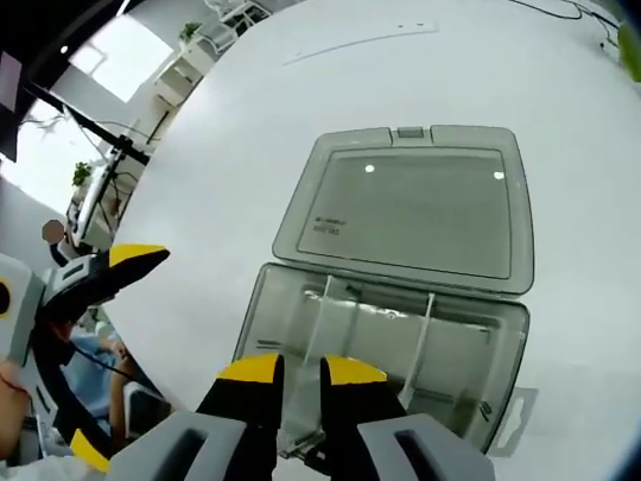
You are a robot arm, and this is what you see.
What distance separates the surface at (176,57) from the camera?
277.1 centimetres

How far is the surface at (176,305) from me, looking through this camera?
27.0 centimetres

Checking: how far is the surface at (417,64) from the surface at (361,159)?
17.8 centimetres

What's the range from the camera to the surface at (159,240)?
35.3 centimetres

Camera distance of the surface at (268,305)?
16.4 centimetres

